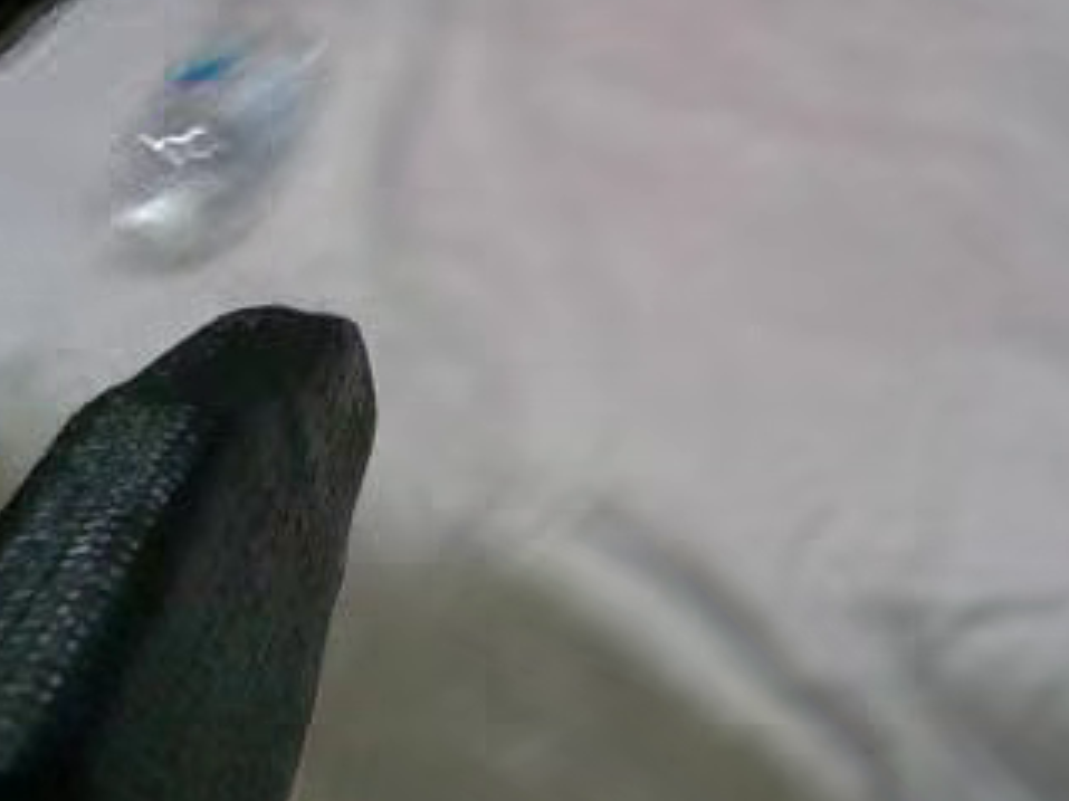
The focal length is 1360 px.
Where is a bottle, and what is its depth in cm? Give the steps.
Position in the image: (219, 125)
Opposite edges: (152, 97), (273, 176)
Apparent size = sqrt((273 - 152)^2 + (176 - 97)^2) = 145 px
True size ≈ 6.6 cm
Distance = focal length * true size / apparent size = 1360 * 6.6 / 145 = 61.9 cm
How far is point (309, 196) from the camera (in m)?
0.614
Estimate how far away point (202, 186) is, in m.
0.594
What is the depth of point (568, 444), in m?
0.509
